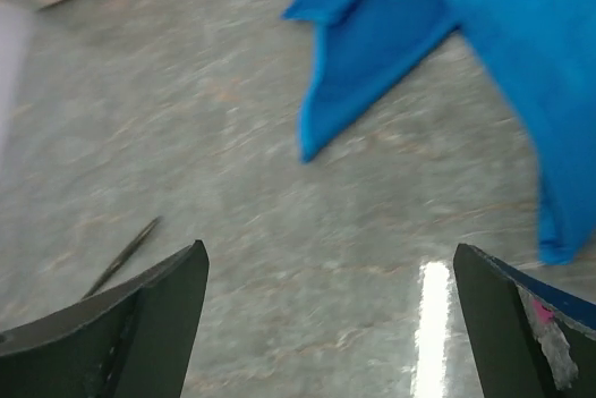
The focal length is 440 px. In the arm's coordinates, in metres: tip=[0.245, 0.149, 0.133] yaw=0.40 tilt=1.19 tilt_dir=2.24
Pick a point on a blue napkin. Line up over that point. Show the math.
Blue napkin: at (578, 14)
Going straight down, the gripper lands at: (450, 274)
Gap right in the picture ≈ 0.081 m
Gap up in the picture ≈ 0.122 m
Picture right, in the arm's axes = (cos(yaw), sin(yaw)) = (cos(0.40), sin(0.40)) = (0.921, 0.389)
Picture up, in the arm's axes = (-sin(yaw), cos(yaw)) = (-0.389, 0.921)
Move = gap right × picture right + gap up × picture up = 0.081 × (0.921, 0.389) + 0.122 × (-0.389, 0.921) = (0.027, 0.144) m
Goal = tip + move = (0.245, 0.149) + (0.027, 0.144) = (0.272, 0.293) m
Distance to move = √(0.027² + 0.144²) = 0.147 m
Already lined up (within 0.02 m)? 0.147 ≥ 0.02, so no
